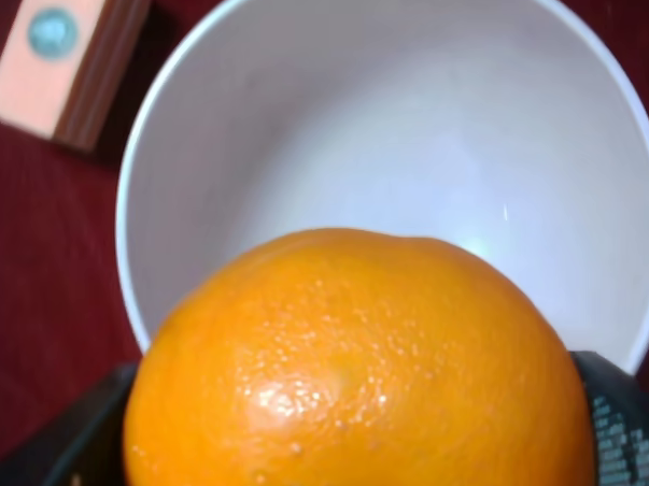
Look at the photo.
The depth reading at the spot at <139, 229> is 7.4 inches.
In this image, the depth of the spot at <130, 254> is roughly 7.2 inches.
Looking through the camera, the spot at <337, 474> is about 2.9 inches away.
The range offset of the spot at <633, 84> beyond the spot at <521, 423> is 6.2 inches.
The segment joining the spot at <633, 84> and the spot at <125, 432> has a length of 8.6 inches.
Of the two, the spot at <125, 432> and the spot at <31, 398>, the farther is the spot at <31, 398>.
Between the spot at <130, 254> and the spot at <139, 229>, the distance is 0.3 inches.
